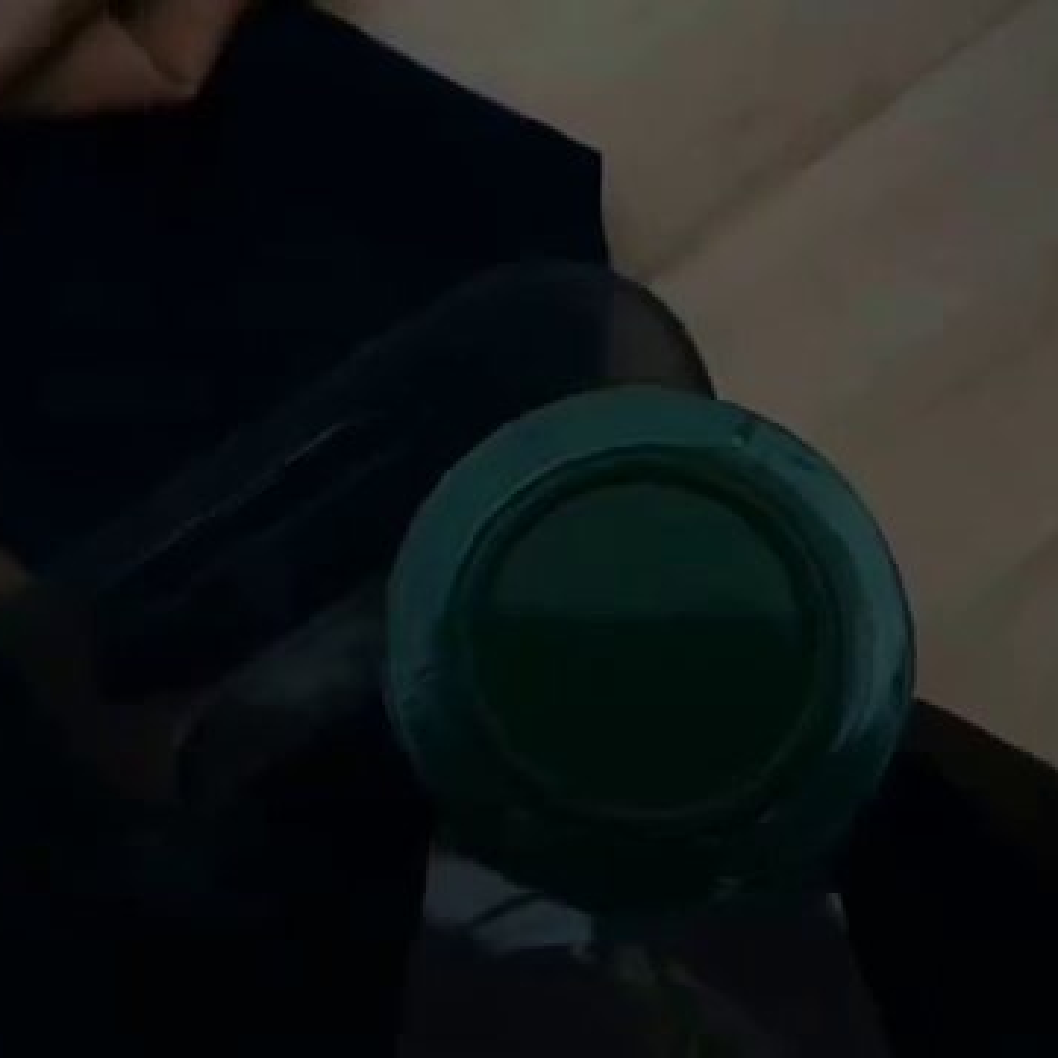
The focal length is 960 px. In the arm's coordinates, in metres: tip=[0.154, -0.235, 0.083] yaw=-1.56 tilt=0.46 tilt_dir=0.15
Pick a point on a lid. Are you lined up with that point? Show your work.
Lid: at (645, 630)
Going straight down, the gripper lands at: (614, 703)
Offset right in the image ≈ 0.002 m
Offset up in the image ≈ 0.008 m
Image right, in the arm's axes = (cos(yaw), sin(yaw)) = (cos(-1.56), sin(-1.56)) = (0.011, -1.000)
Image up, in the arm's axes = (-sin(yaw), cos(yaw)) = (1.000, 0.011)
Move = offset right × image right + offset up × image up = 0.002 × (0.011, -1.000) + 0.008 × (1.000, 0.011) = (0.008, -0.002) m
Goal = tip + move = (0.154, -0.235) + (0.008, -0.002) = (0.162, -0.237) m
Length of the move = √(0.008² + (-0.002)²) = 0.008 m
Lined up (within 0.02 m)? 0.008 < 0.02, so yes
